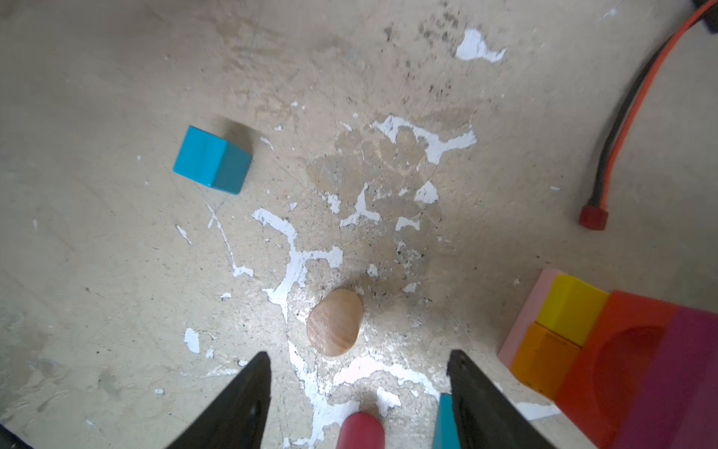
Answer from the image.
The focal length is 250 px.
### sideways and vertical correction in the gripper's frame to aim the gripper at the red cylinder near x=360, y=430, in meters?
Right: 0.002 m, down: 0.084 m.

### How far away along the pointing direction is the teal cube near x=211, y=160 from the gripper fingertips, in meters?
0.095 m.

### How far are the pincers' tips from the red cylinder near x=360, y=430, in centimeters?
8.7 cm.

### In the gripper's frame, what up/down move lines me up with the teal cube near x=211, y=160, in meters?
Up: 0.049 m.

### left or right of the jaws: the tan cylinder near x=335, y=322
Left.

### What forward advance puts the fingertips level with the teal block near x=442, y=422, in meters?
0.021 m.

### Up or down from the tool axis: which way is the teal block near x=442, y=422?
Down.

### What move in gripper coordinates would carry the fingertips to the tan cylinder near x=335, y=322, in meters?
Left: 0.011 m, down: 0.022 m, forward: 0.041 m.

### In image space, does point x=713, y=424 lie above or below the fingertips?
Below.

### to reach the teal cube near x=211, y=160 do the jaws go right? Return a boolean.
False

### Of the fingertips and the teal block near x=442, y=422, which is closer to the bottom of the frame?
The teal block near x=442, y=422.

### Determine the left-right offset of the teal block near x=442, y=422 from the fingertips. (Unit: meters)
Right: 0.051 m.

